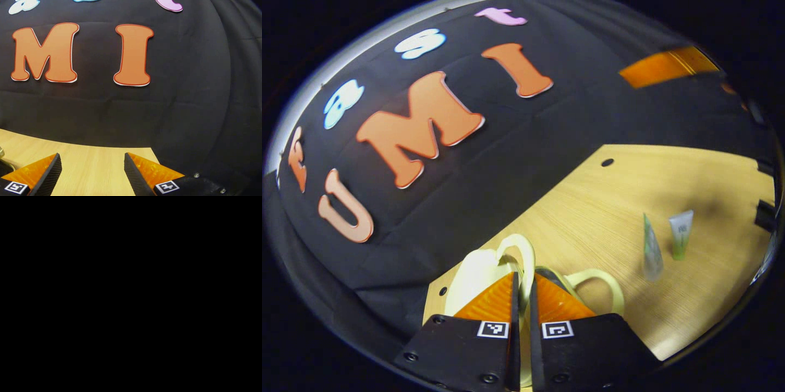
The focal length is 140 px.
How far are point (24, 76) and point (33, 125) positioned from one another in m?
0.299

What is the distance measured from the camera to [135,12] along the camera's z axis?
501 millimetres

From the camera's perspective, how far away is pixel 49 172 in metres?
0.086

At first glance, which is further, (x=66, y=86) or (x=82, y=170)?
(x=66, y=86)

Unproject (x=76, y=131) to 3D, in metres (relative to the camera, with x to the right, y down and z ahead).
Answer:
(-0.253, 0.186, 0.584)

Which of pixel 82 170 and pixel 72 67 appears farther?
pixel 72 67

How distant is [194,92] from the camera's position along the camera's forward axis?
0.630 meters

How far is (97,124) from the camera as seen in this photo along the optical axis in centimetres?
59.0

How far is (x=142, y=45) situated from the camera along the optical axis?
1.759 ft

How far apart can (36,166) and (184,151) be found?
795 millimetres

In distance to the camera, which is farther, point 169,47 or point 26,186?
point 169,47

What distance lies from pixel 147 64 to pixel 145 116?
261 millimetres

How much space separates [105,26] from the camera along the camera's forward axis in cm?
49.0

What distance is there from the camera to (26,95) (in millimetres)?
497

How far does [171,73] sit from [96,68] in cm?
33.7

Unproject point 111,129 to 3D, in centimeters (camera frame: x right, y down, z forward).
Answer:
(-8.6, 16.6, 60.6)

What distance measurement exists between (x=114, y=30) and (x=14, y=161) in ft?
2.528

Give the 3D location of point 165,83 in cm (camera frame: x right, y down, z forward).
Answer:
(16.2, -7.1, 59.5)

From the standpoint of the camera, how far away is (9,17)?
0.371m

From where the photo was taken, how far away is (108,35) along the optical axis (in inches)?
19.75

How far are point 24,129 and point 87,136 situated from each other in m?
0.367
